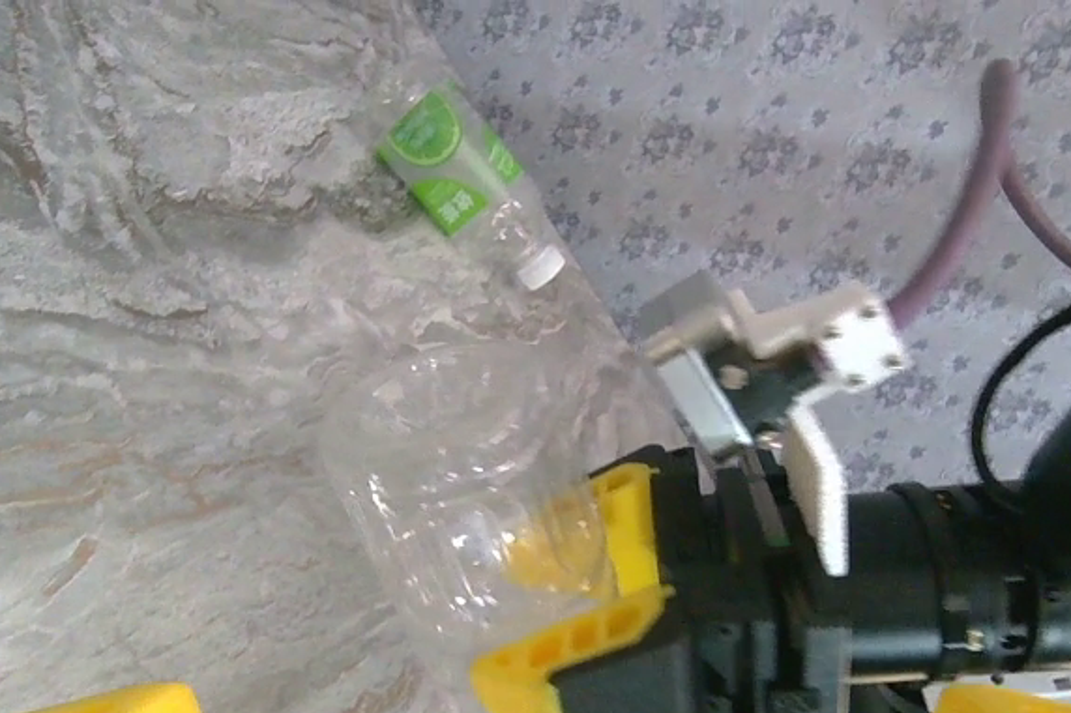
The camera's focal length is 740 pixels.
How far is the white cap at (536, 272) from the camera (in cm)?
51.8
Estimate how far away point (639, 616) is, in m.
0.189
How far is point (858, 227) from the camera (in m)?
0.596
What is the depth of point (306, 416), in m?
0.349
